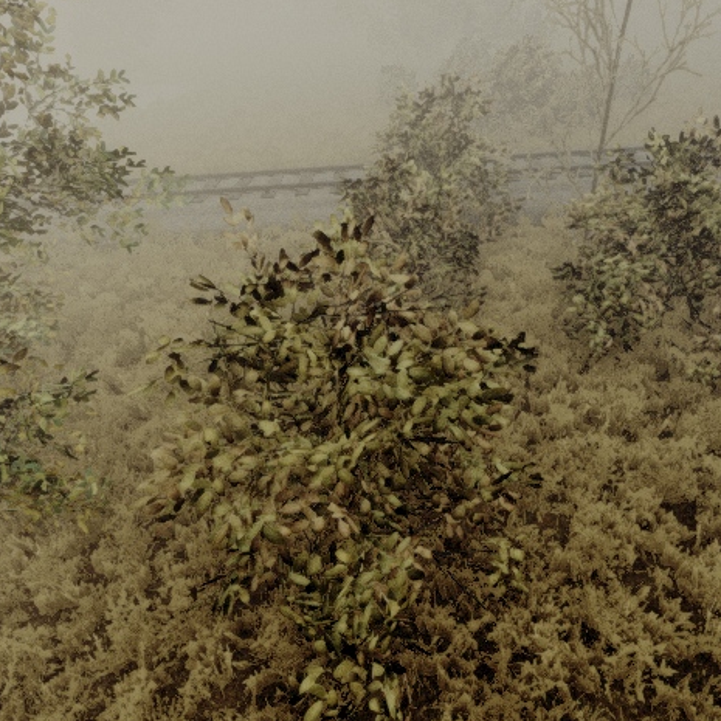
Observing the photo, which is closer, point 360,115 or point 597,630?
point 597,630

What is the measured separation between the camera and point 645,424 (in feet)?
22.9

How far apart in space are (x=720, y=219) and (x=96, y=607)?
861cm

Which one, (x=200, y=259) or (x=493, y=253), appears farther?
(x=200, y=259)

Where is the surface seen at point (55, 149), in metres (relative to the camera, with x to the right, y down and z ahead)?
(-3.18, -2.23, 5.41)

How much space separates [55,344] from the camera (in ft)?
32.3

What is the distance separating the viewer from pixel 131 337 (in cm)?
942

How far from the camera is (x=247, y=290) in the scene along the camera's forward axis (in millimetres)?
3750

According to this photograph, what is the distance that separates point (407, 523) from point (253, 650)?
1.99m

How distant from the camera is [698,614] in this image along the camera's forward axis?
490cm

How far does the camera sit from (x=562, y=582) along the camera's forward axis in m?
5.27

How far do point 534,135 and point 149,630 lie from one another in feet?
63.5

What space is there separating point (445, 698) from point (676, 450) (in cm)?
415

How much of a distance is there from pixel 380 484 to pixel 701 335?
21.6 ft

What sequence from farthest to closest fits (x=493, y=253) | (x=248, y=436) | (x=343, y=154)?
(x=343, y=154) → (x=493, y=253) → (x=248, y=436)

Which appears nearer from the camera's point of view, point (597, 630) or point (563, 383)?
point (597, 630)

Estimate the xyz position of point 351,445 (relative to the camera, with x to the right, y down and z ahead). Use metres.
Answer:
(-0.05, 0.62, 3.72)

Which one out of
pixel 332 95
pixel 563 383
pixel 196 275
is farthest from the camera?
pixel 332 95

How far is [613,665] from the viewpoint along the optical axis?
4.48 meters

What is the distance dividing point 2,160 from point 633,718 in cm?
750

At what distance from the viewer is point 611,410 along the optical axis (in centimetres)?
692
